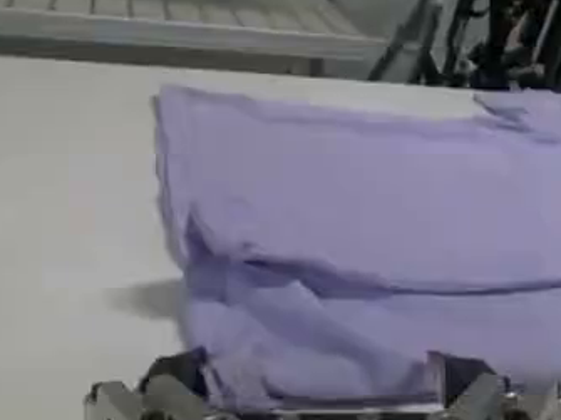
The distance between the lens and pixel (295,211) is 34.8 centimeters.
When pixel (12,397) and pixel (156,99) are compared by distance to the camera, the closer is pixel (12,397).
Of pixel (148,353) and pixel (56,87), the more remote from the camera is pixel (56,87).
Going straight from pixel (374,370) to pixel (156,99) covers 30.3 centimeters.
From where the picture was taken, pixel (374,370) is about 24.2 centimeters away.
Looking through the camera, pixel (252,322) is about 26.0 centimeters away.
